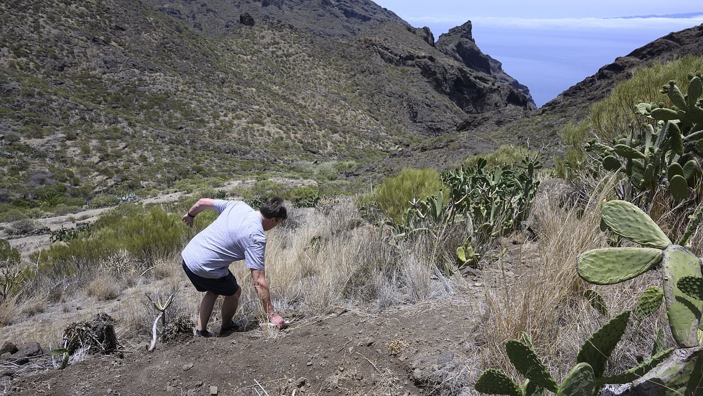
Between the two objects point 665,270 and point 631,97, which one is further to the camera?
point 631,97

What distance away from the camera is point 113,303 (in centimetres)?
497

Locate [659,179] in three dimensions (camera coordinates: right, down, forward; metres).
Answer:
(2.72, -0.16, 3.48)

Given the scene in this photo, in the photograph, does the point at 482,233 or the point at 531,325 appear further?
the point at 482,233

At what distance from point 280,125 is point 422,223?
3312cm

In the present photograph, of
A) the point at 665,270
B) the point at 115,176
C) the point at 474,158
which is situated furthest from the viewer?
the point at 115,176

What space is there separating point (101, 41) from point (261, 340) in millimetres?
43265

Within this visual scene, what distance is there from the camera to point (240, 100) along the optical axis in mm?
38469

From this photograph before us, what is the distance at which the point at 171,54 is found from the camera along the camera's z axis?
4097 cm

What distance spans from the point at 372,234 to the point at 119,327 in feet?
9.40

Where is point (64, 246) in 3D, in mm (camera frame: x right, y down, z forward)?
(-4709, 797, 6473)

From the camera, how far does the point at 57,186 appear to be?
17.0 meters

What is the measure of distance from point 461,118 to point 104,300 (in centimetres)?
6082

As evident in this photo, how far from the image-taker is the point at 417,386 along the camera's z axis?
2.23 m

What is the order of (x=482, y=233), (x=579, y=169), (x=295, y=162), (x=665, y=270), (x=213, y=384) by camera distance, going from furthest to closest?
(x=295, y=162) → (x=579, y=169) → (x=482, y=233) → (x=213, y=384) → (x=665, y=270)

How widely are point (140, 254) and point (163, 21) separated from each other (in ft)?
161

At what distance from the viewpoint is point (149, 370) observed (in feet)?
8.95

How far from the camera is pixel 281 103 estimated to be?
42219mm

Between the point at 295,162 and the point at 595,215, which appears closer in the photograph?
the point at 595,215

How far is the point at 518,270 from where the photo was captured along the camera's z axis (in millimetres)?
2531

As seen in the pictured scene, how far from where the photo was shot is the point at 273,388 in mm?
2361

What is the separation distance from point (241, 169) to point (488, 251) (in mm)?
21984

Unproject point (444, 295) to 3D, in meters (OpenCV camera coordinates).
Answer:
(0.76, 0.80, 3.24)
